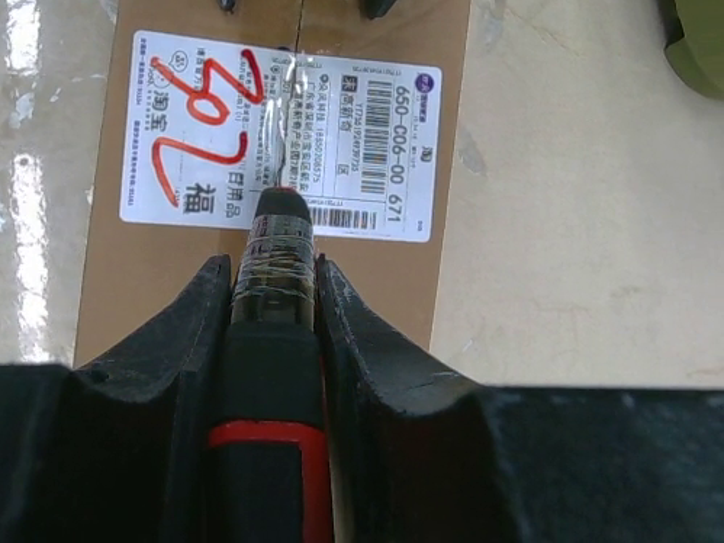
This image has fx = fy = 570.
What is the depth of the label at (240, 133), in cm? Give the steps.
Physical span ≈ 12.8 cm
Endpoints: (126, 125), (436, 149)
Span in the image = √((436 - 126)² + (149 - 125)²) = 311 px
Distance from the camera = focal length · physical span / span in the image = 570 · 12.8 / 311 = 23.5 cm
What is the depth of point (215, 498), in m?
0.081
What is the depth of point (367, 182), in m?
0.239
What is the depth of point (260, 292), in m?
0.120
